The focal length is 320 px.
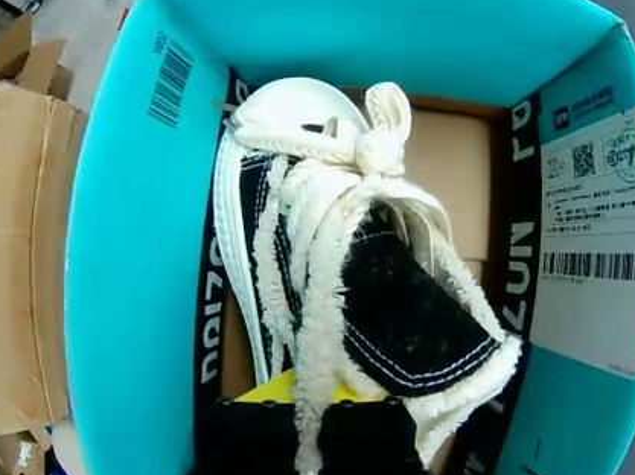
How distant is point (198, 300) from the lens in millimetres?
167

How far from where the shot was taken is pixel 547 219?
146 mm

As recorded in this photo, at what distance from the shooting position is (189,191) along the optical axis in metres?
0.152

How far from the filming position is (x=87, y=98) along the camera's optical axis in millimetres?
1123

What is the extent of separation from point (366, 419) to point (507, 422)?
0.450ft

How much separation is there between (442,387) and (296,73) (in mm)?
189

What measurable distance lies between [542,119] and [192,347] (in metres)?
0.241

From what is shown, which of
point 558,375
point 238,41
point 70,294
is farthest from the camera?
point 238,41

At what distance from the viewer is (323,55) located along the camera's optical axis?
0.538 feet

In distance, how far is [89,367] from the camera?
89mm

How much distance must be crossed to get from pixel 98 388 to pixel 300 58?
0.195 metres

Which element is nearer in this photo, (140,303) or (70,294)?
(70,294)

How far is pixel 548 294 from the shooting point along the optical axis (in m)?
0.137

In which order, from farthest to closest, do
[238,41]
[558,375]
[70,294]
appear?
[238,41] > [558,375] > [70,294]

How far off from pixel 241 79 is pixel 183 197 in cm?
9.6

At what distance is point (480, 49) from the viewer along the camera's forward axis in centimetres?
13.2

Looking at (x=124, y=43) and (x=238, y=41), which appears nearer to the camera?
(x=124, y=43)

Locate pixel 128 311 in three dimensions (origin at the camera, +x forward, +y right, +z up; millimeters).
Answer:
(113, -78, -30)

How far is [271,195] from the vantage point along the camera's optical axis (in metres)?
0.139

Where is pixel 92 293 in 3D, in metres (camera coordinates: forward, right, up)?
(0.094, -0.081, -0.019)

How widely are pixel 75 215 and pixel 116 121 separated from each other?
0.039 meters

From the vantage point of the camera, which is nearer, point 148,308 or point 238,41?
point 148,308

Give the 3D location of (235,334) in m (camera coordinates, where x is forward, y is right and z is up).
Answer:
(0.201, -0.054, -0.063)
